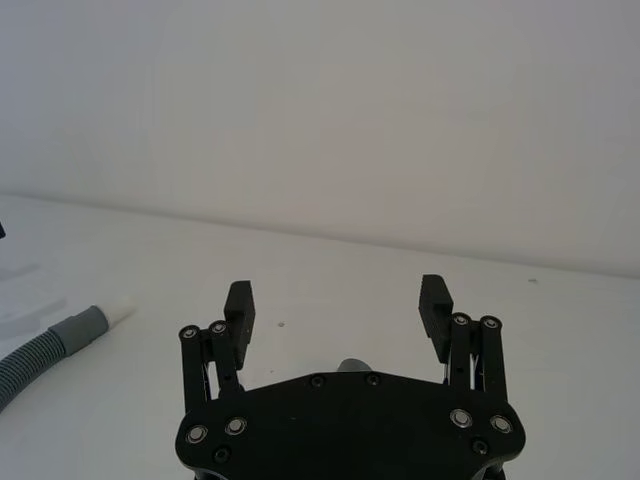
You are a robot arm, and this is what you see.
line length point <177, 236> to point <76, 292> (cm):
12.1
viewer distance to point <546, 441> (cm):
24.2
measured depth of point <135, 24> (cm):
38.2
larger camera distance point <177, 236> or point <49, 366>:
point <177, 236>
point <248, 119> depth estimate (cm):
40.7
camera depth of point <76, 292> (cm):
37.6
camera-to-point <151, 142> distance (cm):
45.3
